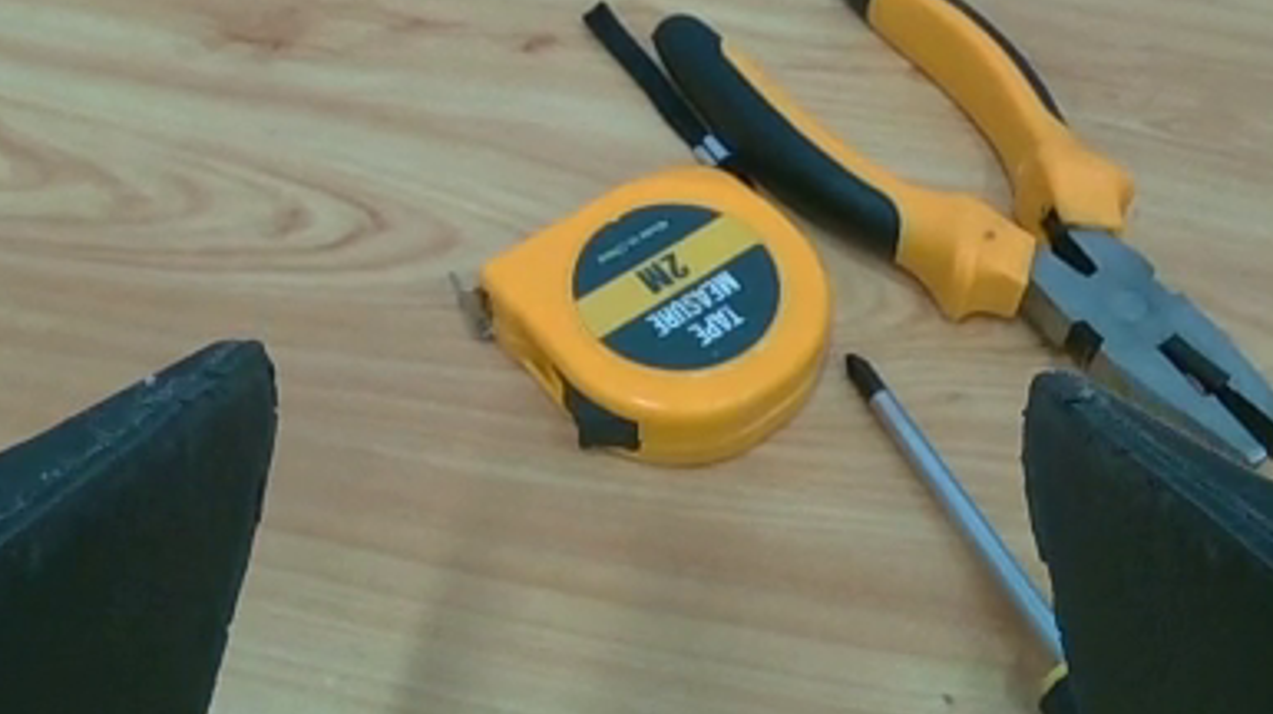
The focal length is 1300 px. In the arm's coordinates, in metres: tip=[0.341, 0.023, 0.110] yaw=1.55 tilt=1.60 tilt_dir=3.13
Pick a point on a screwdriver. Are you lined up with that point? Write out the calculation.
Screwdriver: at (973, 523)
Spot straight below the gripper: (630, 711)
Offset right in the picture ≈ 0.062 m
Offset up in the picture ≈ 0.035 m
Picture right, in the arm's axes = (cos(yaw), sin(yaw)) = (cos(1.55), sin(1.55)) = (0.021, 1.000)
Picture up, in the arm's axes = (-sin(yaw), cos(yaw)) = (-1.000, 0.021)
Move = offset right × picture right + offset up × picture up = 0.062 × (0.021, 1.000) + 0.035 × (-1.000, 0.021) = (-0.034, 0.063) m
New position = tip + move = (0.341, 0.023) + (-0.034, 0.063) = (0.307, 0.086) m
Length of the move = √((-0.034)² + 0.063²) = 0.072 m
Lined up (within 0.02 m)? 0.072 ≥ 0.02, so no
